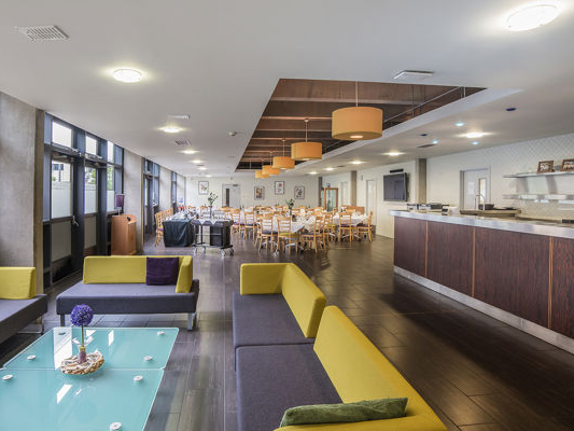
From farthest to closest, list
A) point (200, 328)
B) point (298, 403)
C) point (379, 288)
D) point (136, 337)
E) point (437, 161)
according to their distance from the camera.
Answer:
1. point (437, 161)
2. point (379, 288)
3. point (200, 328)
4. point (136, 337)
5. point (298, 403)

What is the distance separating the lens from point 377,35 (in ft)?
8.44

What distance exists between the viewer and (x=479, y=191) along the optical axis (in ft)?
29.5

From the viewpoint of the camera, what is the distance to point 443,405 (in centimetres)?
251

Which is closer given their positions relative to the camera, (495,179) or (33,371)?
(33,371)

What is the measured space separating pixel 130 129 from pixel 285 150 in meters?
7.00

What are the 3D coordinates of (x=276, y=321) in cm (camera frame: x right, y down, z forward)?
(-11, 87, 278)

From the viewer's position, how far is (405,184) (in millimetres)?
11362

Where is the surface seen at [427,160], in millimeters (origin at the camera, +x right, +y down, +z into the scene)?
(4104, -1671, 10866)

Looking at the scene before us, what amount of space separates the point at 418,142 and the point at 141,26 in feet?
21.6

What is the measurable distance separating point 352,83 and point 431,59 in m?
2.49

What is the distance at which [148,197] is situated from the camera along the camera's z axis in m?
11.8

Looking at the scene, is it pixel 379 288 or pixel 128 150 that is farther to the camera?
pixel 128 150

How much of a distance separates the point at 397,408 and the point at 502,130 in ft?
21.4

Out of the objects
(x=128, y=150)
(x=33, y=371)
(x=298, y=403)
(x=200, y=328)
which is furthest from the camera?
(x=128, y=150)

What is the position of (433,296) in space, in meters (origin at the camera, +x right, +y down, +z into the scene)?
(2.07, 1.18, 5.25)

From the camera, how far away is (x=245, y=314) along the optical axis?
294 cm

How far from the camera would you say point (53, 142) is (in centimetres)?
497

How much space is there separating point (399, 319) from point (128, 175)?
7402 millimetres

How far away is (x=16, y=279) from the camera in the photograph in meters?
3.17

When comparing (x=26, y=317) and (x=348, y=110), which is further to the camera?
(x=348, y=110)

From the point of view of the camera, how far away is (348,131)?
13.0ft

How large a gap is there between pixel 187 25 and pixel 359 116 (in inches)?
90.1
